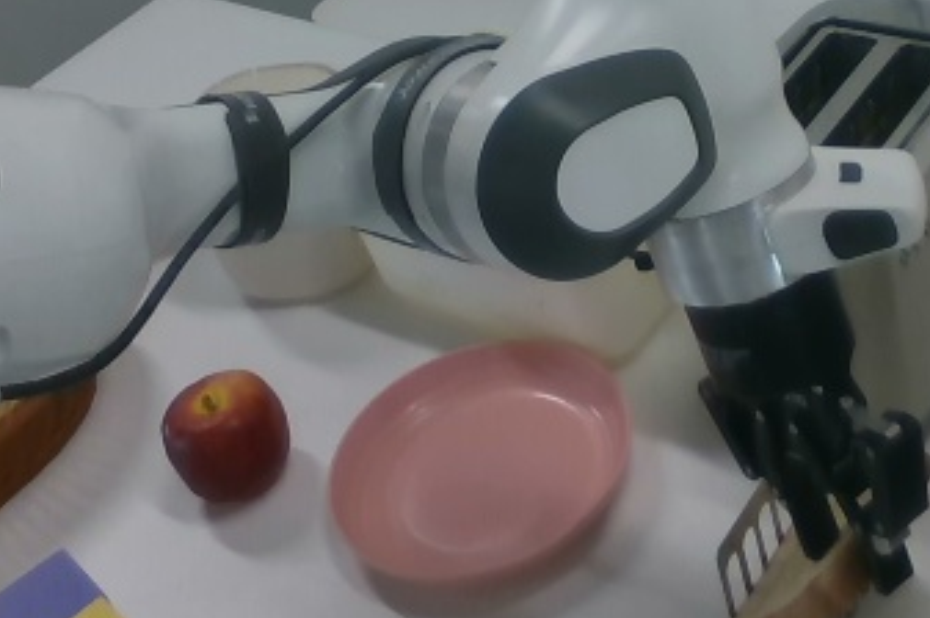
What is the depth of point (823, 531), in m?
0.868
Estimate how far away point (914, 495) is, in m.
0.790
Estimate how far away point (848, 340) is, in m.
0.788
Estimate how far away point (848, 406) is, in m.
0.785
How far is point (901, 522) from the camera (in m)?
0.785
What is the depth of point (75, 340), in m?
0.562
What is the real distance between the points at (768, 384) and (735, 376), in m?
0.016
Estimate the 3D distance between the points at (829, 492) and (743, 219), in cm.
15.7
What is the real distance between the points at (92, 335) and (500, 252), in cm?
17.3
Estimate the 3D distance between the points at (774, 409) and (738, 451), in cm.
5.9
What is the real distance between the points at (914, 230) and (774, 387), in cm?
10.1
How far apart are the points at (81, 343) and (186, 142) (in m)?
0.142
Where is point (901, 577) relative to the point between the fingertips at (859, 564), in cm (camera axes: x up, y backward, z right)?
0.4, 3.6, 1.4
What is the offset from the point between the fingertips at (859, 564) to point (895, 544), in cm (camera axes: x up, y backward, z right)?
2.1, 3.8, 1.1
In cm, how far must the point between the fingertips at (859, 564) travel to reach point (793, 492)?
4.8
